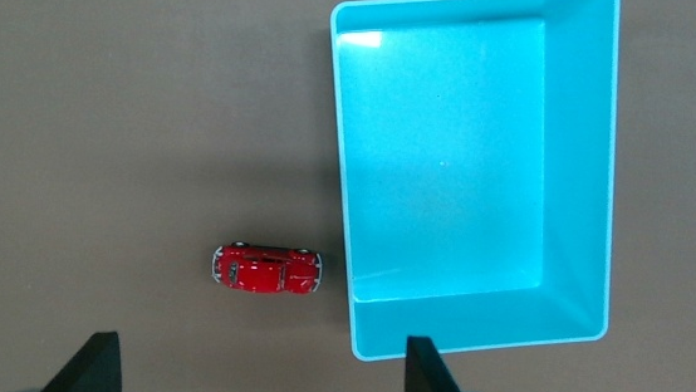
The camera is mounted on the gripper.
Input: Which would be easier to squeeze onto a nearly full shelf, the toy or the blue box at (476, 97)?
Output: The toy
Input: If the toy rested centered on top of the blue box at (476, 97), would it hide the blue box at (476, 97) from a camera looking straight down?
Output: No
